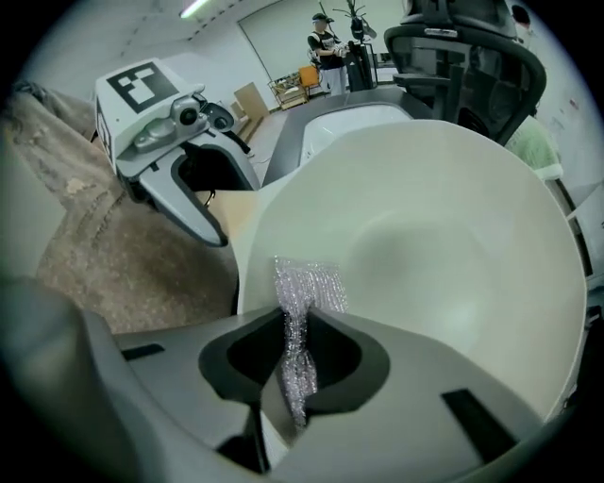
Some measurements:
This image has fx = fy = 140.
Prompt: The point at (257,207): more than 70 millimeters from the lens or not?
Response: Yep

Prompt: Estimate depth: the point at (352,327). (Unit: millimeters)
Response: 66 millimeters

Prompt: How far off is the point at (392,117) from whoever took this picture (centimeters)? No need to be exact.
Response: 31 centimeters

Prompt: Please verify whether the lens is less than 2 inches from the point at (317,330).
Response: Nope

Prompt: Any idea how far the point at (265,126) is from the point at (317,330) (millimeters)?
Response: 3829 millimeters

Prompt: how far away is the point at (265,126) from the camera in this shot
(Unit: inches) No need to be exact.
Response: 108 inches

